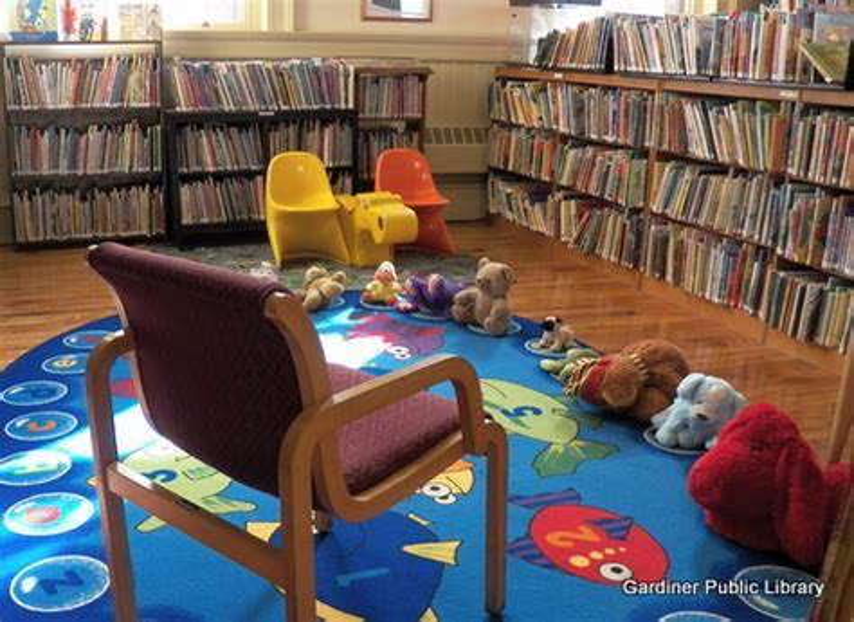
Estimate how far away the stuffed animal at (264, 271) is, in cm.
458.6
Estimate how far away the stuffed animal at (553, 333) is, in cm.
372.9
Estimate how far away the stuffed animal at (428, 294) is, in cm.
414.5
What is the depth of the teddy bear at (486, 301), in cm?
391.4
